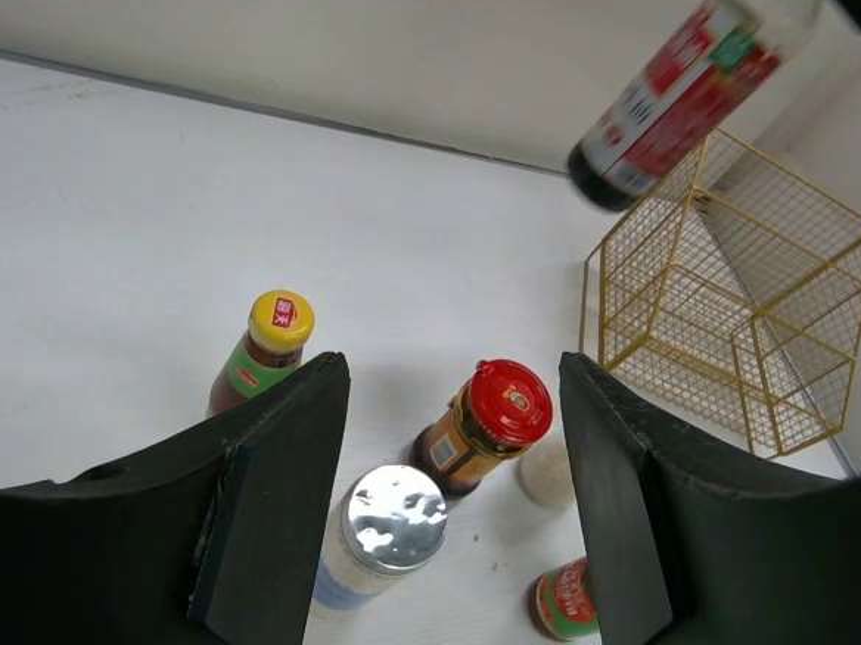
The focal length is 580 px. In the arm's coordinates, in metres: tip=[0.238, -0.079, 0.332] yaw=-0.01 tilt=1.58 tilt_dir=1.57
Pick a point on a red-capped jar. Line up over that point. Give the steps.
Red-capped jar: at (499, 413)
Where the gripper would land: (255, 613)
Error right in the image ≈ 0.116 m
Error up in the image ≈ 0.110 m
Image right, in the arm's axes = (cos(yaw), sin(yaw)) = (cos(-0.01), sin(-0.01)) = (1.000, -0.010)
Image up, in the arm's axes = (-sin(yaw), cos(yaw)) = (0.010, 1.000)
Move = error right * image right + error up * image up = 0.116 * (1.000, -0.010) + 0.110 * (0.010, 1.000) = (0.117, 0.109) m
Target = tip + move = (0.238, -0.079) + (0.117, 0.109) = (0.355, 0.030) m
Distance to move = sqrt(0.117^2 + 0.109^2) = 0.160 m
Lined up to begin with (within 0.02 m)? 0.160 >= 0.02, so no
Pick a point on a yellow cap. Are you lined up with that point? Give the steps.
Yellow cap: at (280, 317)
Where the gripper would land: (255, 613)
Error right in the image ≈ -0.039 m (measured parallel to the ground, though from here the point appears right of the landing spot)
Error up in the image ≈ 0.101 m
Image right, in the arm's axes = (cos(yaw), sin(yaw)) = (cos(-0.01), sin(-0.01)) = (1.000, -0.010)
Image up, in the arm's axes = (-sin(yaw), cos(yaw)) = (0.010, 1.000)
Move = error right * image right + error up * image up = -0.039 * (1.000, -0.010) + 0.101 * (0.010, 1.000) = (-0.038, 0.101) m
Target = tip + move = (0.238, -0.079) + (-0.038, 0.101) = (0.200, 0.022) m
Distance to move = sqrt((-0.038)^2 + 0.101^2) = 0.108 m
Lined up (within 0.02 m)? 0.108 >= 0.02, so no
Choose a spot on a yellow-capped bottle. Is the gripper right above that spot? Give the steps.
Yellow-capped bottle: at (267, 354)
Where the gripper would land: (255, 613)
Error right in the image ≈ -0.040 m (measured parallel to the ground, though from here the point appears right of the landing spot)
Error up in the image ≈ 0.089 m
Image right, in the arm's axes = (cos(yaw), sin(yaw)) = (cos(-0.01), sin(-0.01)) = (1.000, -0.010)
Image up, in the arm's axes = (-sin(yaw), cos(yaw)) = (0.010, 1.000)
Move = error right * image right + error up * image up = -0.040 * (1.000, -0.010) + 0.089 * (0.010, 1.000) = (-0.039, 0.089) m
Target = tip + move = (0.238, -0.079) + (-0.039, 0.089) = (0.199, 0.010) m
Distance to move = sqrt((-0.039)^2 + 0.089^2) = 0.097 m
Lined up (within 0.02 m)? 0.097 >= 0.02, so no
